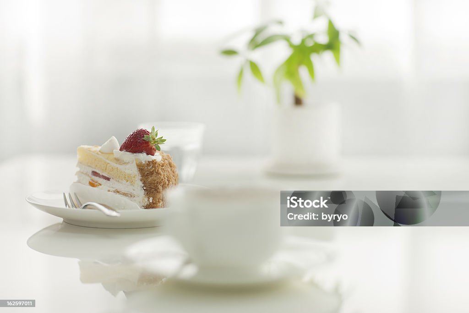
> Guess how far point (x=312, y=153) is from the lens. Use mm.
1121 mm.
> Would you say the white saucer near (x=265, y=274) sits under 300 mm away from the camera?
No.
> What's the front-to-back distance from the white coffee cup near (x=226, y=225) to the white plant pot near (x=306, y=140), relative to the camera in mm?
530 mm.
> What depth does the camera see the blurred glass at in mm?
1013 mm.
